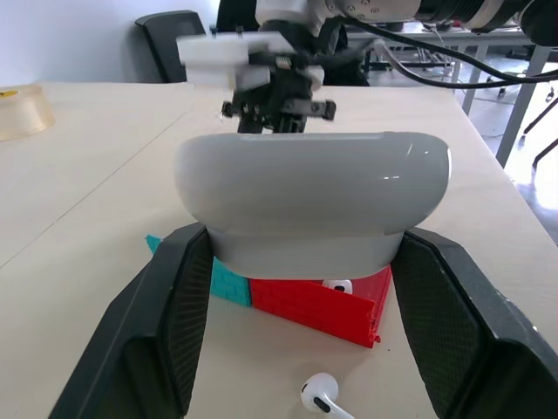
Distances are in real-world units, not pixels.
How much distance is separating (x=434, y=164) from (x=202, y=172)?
49 mm

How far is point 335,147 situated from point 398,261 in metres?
0.040

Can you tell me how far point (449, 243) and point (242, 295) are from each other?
17.4 cm

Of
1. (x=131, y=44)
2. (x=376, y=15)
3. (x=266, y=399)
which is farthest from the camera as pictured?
(x=131, y=44)

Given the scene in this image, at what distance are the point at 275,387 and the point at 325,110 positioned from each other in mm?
202

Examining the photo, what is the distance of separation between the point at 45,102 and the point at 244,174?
658mm

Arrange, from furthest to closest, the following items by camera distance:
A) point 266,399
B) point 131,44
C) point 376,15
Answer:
point 131,44
point 376,15
point 266,399

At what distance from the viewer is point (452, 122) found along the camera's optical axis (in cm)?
52.9

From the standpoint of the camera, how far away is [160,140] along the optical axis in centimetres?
51.9

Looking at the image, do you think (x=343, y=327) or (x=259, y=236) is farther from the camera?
(x=343, y=327)

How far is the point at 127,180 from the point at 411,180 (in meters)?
0.406

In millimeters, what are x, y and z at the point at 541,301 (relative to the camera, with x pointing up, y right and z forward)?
(-65, 190, 244)

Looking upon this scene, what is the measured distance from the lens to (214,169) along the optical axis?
7.3 centimetres

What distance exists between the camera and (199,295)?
0.264ft

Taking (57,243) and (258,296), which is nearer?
(258,296)

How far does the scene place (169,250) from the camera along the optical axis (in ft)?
0.258

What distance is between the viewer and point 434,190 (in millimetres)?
73

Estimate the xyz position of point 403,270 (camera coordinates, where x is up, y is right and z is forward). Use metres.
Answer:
(-0.015, 0.033, 0.089)

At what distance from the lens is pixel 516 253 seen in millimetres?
285

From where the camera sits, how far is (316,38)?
0.268 metres

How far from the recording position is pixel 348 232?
7.8 centimetres

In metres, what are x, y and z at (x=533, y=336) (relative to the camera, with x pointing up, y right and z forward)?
(-0.021, 0.043, 0.057)

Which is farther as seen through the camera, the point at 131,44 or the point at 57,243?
the point at 131,44
